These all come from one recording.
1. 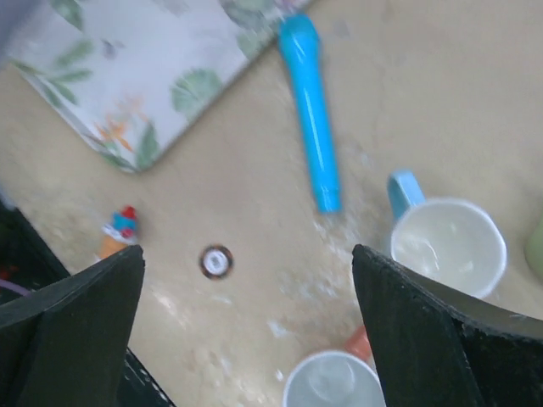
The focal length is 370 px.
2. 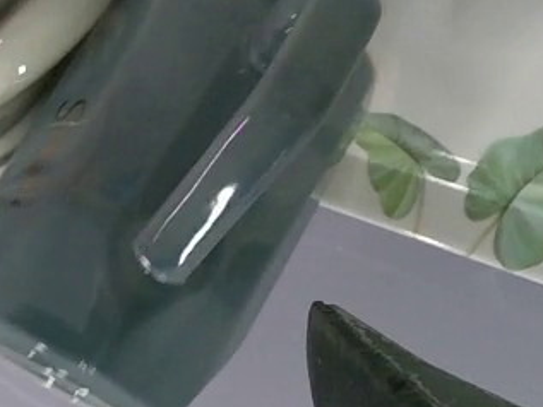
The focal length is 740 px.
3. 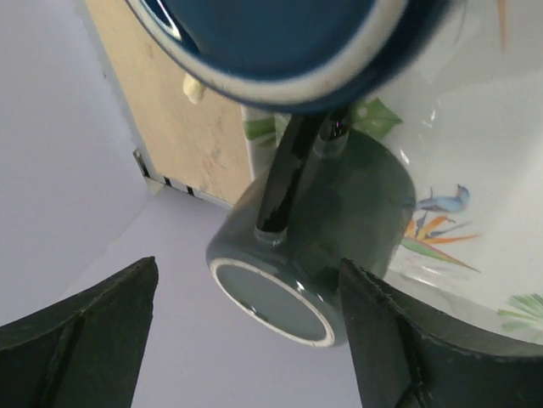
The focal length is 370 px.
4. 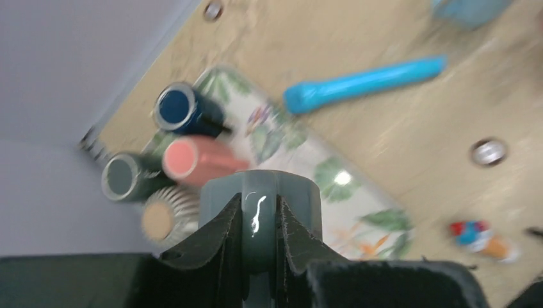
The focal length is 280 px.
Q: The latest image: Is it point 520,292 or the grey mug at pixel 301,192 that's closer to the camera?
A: The grey mug at pixel 301,192 is the nearer one.
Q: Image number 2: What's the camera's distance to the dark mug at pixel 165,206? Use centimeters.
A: Roughly 15.9 centimetres from the viewpoint.
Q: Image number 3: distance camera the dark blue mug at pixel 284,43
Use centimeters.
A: About 7.5 centimetres.
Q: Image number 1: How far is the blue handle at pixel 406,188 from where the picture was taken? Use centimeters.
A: 31.6 centimetres or so.
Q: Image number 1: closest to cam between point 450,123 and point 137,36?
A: Looks like point 450,123.
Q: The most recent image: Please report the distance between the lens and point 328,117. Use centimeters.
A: 44.8 centimetres from the camera.
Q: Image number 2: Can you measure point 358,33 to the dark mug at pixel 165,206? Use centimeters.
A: Best guess: 5.6 centimetres.
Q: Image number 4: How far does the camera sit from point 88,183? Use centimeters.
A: The camera is 55.7 centimetres from point 88,183.
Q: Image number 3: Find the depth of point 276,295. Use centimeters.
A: I'd say 16.5 centimetres.
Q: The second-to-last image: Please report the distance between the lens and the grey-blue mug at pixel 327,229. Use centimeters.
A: Roughly 15.8 centimetres from the viewpoint.
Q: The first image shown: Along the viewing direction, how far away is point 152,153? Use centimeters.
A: Maybe 45.8 centimetres.
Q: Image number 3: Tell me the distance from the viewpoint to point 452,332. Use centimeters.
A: I'd say 7.7 centimetres.
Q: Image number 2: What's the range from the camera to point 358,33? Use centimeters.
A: The camera is 16.4 centimetres from point 358,33.
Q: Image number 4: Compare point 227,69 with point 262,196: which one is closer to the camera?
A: Point 262,196.
